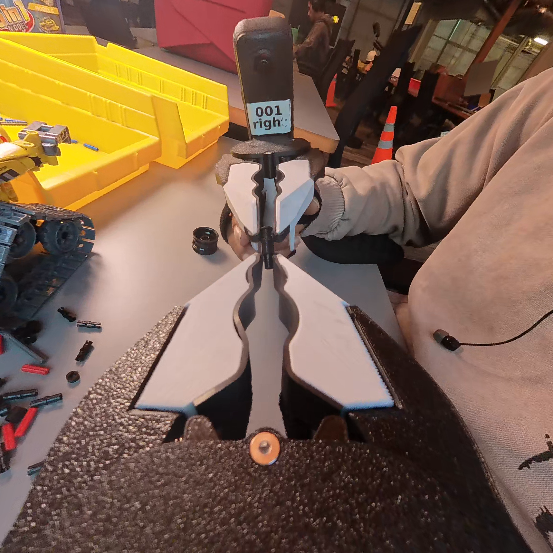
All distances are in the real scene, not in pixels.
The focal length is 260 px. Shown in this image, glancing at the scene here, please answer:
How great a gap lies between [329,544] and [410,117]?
12.536 feet

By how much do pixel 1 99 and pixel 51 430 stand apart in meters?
0.518

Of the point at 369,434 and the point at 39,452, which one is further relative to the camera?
the point at 39,452

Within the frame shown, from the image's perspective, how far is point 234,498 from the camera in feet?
0.144

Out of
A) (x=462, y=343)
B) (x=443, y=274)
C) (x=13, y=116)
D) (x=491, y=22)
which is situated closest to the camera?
(x=462, y=343)

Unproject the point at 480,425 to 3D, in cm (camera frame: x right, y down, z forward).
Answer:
(14.8, 10.9, 18.9)

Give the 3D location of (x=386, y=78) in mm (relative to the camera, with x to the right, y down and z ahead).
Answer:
(423, -766, 1036)

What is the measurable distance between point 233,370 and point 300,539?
3.8 cm

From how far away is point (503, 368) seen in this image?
192 millimetres

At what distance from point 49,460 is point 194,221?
33.2 cm

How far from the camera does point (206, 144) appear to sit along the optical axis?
0.479m

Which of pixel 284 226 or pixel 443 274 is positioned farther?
pixel 443 274

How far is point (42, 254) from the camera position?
0.821ft

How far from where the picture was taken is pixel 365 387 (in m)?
0.068

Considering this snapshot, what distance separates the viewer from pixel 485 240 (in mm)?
248

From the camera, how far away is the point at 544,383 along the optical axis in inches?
6.66

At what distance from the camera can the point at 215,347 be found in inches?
3.09

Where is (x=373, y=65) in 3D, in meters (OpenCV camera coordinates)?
(0.432, -0.943, 1.199)

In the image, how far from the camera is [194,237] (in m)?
0.304

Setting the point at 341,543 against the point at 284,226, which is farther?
the point at 284,226

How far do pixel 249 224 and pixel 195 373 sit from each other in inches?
4.00

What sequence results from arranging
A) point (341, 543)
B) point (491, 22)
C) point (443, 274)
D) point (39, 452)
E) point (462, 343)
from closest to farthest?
point (341, 543) < point (39, 452) < point (462, 343) < point (443, 274) < point (491, 22)

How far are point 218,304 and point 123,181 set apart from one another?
1.203 feet
